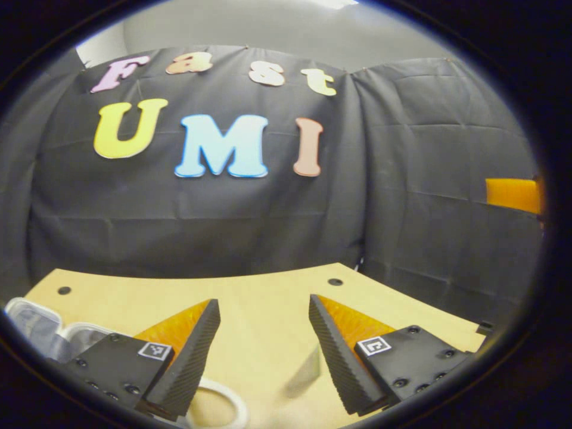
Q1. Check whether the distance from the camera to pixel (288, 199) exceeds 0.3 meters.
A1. Yes

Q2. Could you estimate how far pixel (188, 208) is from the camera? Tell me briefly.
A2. Depth: 0.563 meters.

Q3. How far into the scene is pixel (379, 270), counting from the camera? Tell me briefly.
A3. Its depth is about 0.681 meters.

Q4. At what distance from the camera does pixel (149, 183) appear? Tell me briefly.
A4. It's roughly 0.509 meters from the lens.

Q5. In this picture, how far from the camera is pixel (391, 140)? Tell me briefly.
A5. I'd estimate 0.725 meters.

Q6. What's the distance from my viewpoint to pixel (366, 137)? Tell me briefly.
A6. It's about 0.767 meters away.

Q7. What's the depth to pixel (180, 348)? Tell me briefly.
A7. That's 0.055 meters.

